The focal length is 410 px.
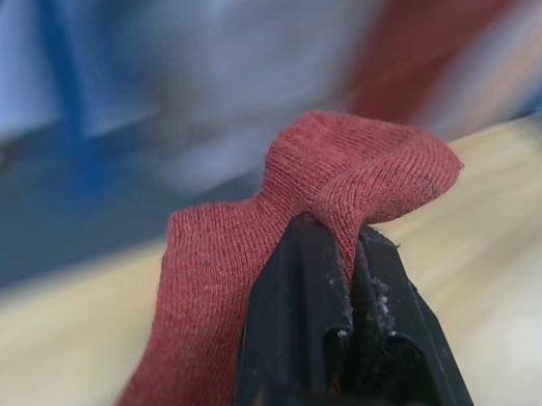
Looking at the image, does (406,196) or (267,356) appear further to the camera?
(406,196)

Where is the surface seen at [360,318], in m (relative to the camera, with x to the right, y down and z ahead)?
(0.015, 0.019, 0.068)

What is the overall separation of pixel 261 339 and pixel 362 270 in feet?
0.075

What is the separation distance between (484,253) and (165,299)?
30.1 cm

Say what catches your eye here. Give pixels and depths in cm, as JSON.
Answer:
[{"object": "sock", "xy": [354, 170], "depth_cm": 9.2}]

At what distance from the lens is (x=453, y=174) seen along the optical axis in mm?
95

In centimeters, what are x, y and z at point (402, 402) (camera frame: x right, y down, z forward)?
(2.0, 3.0, 6.0)

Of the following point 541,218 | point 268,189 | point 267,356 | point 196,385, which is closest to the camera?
point 267,356

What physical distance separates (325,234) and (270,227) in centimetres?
3.0

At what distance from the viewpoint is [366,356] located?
6.3 cm

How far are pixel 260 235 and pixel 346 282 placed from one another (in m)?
0.041

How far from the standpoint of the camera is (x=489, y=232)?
348 mm

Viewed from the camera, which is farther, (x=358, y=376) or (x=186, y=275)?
(x=186, y=275)

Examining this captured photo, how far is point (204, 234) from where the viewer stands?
4.44 inches

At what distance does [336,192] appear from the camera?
8.4 centimetres

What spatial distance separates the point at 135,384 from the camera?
0.085 meters

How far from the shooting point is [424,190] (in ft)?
0.300

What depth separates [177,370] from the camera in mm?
84
